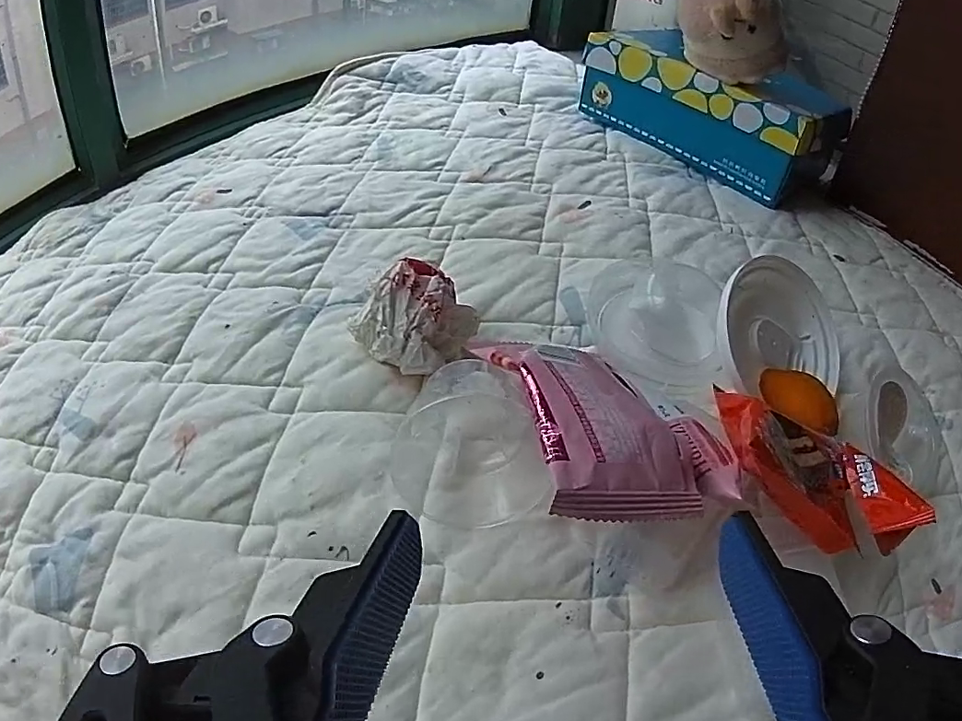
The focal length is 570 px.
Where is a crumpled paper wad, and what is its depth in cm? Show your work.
Pixel: (409, 318)
Edges: (390, 367), (445, 272)
Span in the image = sqrt((445 - 390)^2 + (367 - 272)^2) = 110 px
Real span: about 5.4 cm
Depth = focal length * real span / span in the image = 570 * 5.4 / 110 = 28.0 cm
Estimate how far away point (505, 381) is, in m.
0.29
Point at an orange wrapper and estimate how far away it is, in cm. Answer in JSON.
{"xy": [826, 459], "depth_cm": 21.7}
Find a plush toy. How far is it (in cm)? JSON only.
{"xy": [733, 26], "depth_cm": 33.7}
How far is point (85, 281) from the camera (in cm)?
29.5
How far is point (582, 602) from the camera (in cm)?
21.8
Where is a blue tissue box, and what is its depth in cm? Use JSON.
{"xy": [706, 118], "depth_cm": 43.1}
